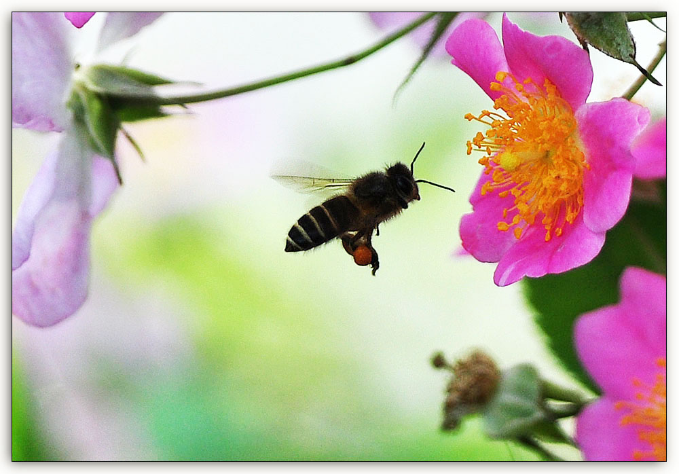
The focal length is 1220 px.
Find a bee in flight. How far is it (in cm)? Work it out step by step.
Pixel: (353, 210)
Opposite edges: (285, 242), (451, 188)
Size in the image = sqrt((451 - 285)**2 + (242 - 188)**2) = 175 px
True size ~ 1.5 cm
Distance = focal length * true size / size in the image = 1220 * 1.5 / 175 = 10.5 cm
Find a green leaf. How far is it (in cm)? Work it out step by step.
Pixel: (599, 277)
Opposite edges: (546, 340), (666, 199)
Size in the image = sqrt((666 - 546)**2 + (340 - 199)**2) = 185 px
True size ~ 1.6 cm
Distance = focal length * true size / size in the image = 1220 * 1.6 / 185 = 10.6 cm
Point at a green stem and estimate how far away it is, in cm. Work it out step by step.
Pixel: (299, 73)
Opposite edges: (155, 103), (436, 13)
Size in the image = sqrt((436 - 155)**2 + (103 - 13)**2) = 295 px
True size ~ 2.5 cm
Distance = focal length * true size / size in the image = 1220 * 2.5 / 295 = 10.3 cm
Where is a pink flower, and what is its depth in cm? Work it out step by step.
Pixel: (58, 176)
Opposite edges: (52, 13), (55, 322)
Size in the image = sqrt((55 - 52)**2 + (322 - 13)**2) = 309 px
True size ~ 2.8 cm
Distance = focal length * true size / size in the image = 1220 * 2.8 / 309 = 11.1 cm
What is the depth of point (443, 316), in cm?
12.3
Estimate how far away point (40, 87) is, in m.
0.106
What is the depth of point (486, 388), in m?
0.108
